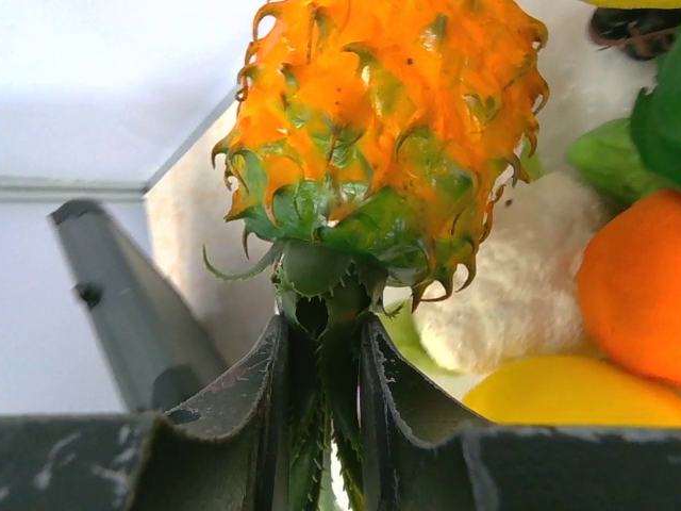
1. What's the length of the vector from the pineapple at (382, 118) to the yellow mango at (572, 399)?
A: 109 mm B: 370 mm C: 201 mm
A: 109 mm
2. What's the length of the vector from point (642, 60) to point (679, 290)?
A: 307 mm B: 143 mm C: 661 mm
B: 143 mm
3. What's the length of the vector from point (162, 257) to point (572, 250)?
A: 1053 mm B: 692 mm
B: 692 mm
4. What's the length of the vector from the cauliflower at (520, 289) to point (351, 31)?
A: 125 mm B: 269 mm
A: 125 mm
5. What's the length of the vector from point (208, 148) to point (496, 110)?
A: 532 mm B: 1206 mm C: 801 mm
A: 532 mm
